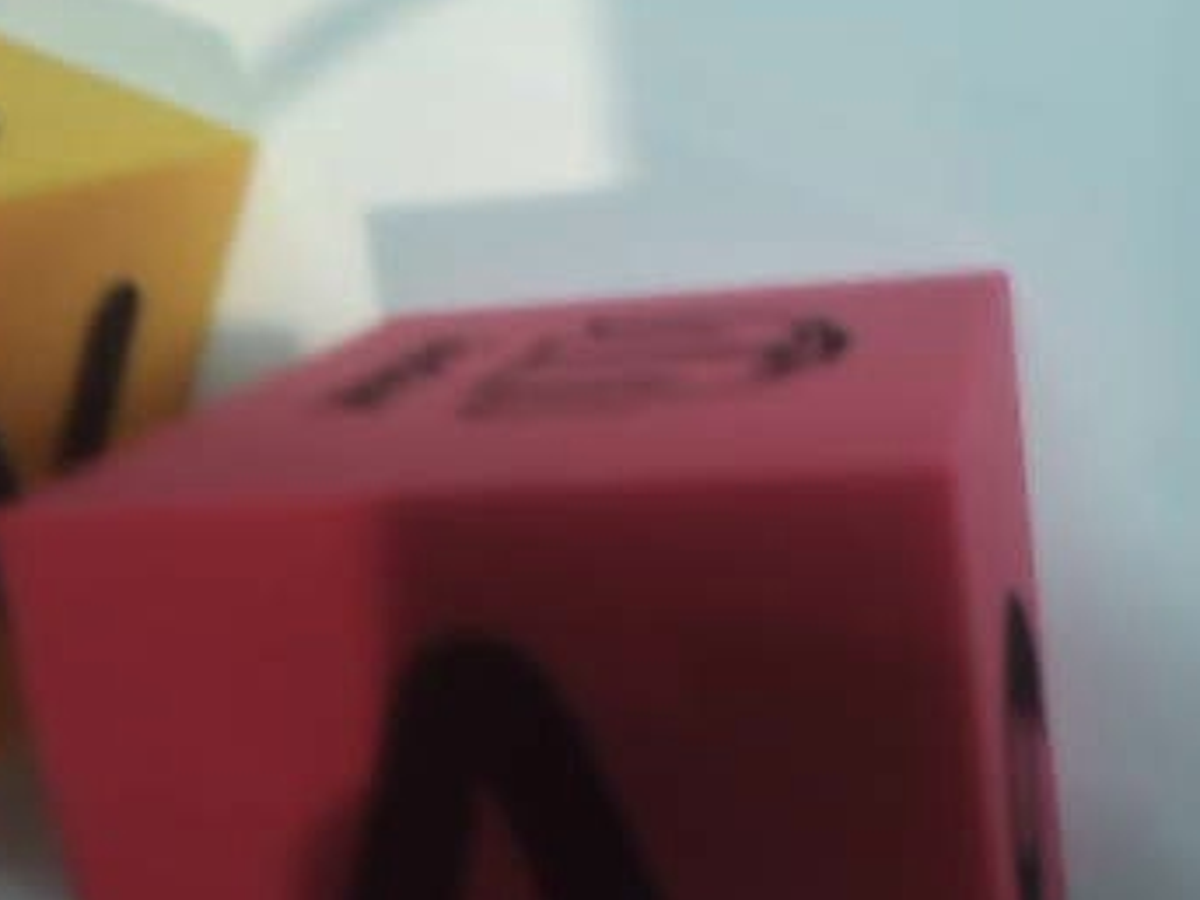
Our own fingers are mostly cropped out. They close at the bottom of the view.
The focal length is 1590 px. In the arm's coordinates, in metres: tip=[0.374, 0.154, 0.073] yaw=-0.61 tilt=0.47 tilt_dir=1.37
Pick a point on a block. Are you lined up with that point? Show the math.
Block: at (537, 691)
Spot straight below the gripper: (606, 884)
Offset right in the image ≈ 0.001 m
Offset up in the image ≈ 0.018 m
Image right, in the arm's axes = (cos(yaw), sin(yaw)) = (cos(-0.61), sin(-0.61)) = (0.820, -0.573)
Image up, in the arm's axes = (-sin(yaw), cos(yaw)) = (0.573, 0.820)
Move = offset right * image right + offset up * image up = 0.001 * (0.820, -0.573) + 0.018 * (0.573, 0.820) = (0.011, 0.014) m
Goal = tip + move = (0.374, 0.154) + (0.011, 0.014) = (0.385, 0.168) m
Distance to move = sqrt(0.011^2 + 0.014^2) = 0.018 m
Lined up (within 0.02 m)? 0.018 < 0.02, so yes
